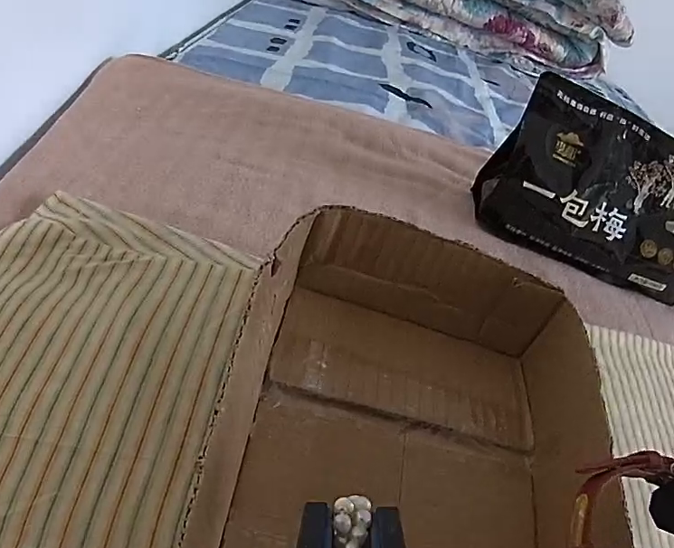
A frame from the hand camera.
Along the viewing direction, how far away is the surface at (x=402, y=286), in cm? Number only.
33.1
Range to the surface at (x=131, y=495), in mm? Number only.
213
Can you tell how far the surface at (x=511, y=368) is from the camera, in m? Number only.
0.336
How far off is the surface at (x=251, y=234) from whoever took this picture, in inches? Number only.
14.8
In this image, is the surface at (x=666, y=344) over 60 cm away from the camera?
No
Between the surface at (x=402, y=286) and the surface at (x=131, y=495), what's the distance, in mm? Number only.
193
